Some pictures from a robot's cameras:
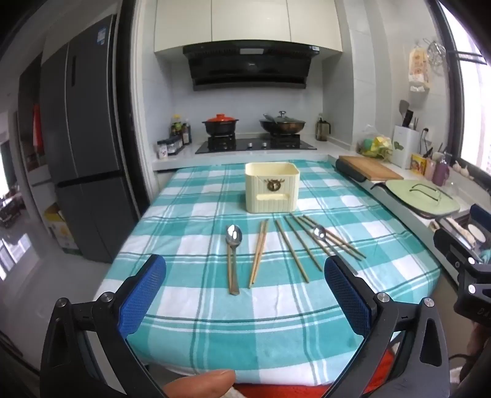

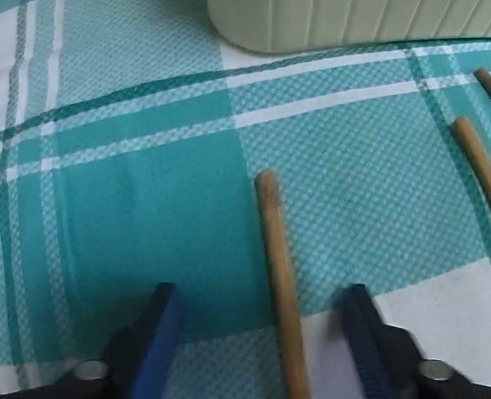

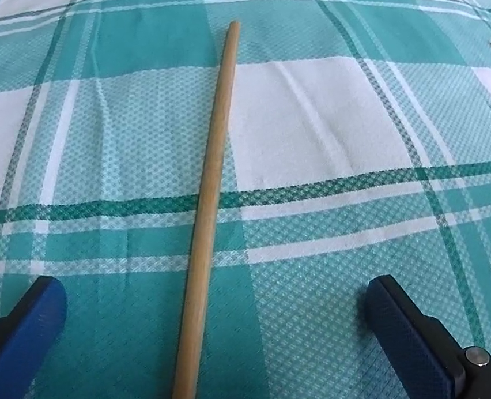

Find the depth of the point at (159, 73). 16.5 centimeters
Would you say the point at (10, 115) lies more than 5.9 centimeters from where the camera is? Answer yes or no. Yes
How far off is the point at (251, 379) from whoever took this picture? 9.7 centimeters
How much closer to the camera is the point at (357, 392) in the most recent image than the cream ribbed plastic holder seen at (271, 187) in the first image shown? 44.3 centimeters
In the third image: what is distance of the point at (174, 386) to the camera 9.4 centimeters
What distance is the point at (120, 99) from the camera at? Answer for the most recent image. 15.4 centimeters
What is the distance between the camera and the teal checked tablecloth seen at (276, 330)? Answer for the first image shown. 25.2 centimeters
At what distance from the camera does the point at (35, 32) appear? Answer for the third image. 18.5 centimeters
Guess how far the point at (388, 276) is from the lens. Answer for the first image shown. 30.9 centimeters
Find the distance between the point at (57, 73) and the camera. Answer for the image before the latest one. 15.6 centimeters
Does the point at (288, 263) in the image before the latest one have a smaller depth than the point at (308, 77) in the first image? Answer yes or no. Yes
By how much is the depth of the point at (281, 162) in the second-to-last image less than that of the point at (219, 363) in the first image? 6.6 centimeters
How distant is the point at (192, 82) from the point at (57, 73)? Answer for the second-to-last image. 6.3 centimeters
